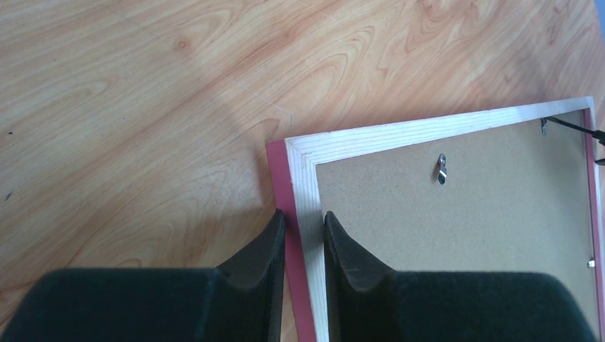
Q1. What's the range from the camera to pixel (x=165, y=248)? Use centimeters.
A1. 12.6 centimeters

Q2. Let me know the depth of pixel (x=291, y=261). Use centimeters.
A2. 14.8 centimeters

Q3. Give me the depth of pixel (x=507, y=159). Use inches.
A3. 10.5 inches

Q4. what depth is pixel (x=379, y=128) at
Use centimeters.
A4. 17.0 centimeters

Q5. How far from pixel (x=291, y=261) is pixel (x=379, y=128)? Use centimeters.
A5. 8.5 centimeters

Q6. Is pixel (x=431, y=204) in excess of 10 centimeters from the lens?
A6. yes

